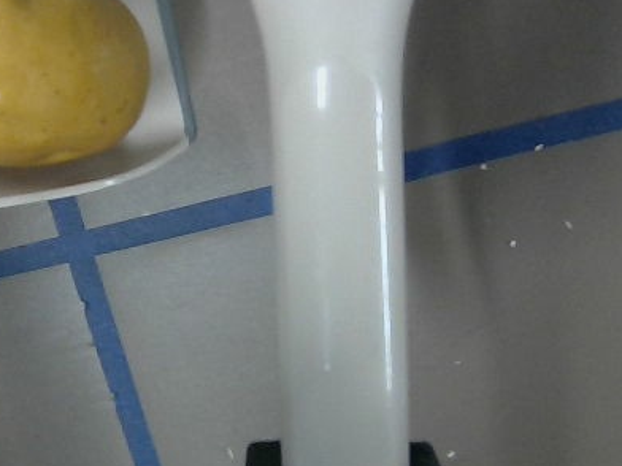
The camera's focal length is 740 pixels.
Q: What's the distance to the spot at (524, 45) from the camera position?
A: ~0.233 m.
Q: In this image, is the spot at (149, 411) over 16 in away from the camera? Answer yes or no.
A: No.
